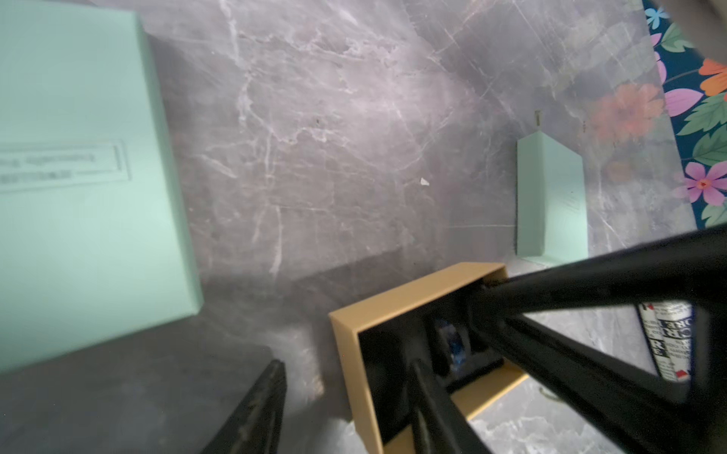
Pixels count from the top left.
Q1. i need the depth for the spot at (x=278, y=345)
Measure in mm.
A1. About 98 mm

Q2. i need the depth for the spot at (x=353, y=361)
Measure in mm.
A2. About 91 mm

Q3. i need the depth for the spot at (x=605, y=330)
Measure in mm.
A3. About 201 mm

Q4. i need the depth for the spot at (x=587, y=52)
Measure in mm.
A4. About 257 mm

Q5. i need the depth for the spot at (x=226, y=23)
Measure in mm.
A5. About 105 mm

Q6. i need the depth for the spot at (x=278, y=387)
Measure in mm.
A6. About 80 mm

